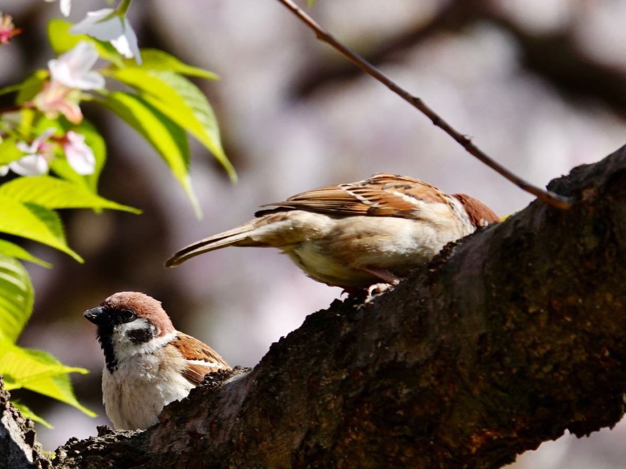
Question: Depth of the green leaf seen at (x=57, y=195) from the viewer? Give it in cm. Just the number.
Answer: 51.6

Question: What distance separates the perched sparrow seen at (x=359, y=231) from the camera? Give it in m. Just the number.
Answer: 0.580

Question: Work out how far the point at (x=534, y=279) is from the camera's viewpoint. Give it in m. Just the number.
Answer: 0.422

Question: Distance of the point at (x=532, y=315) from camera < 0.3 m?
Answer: No.

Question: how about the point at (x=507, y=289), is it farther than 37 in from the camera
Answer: No.

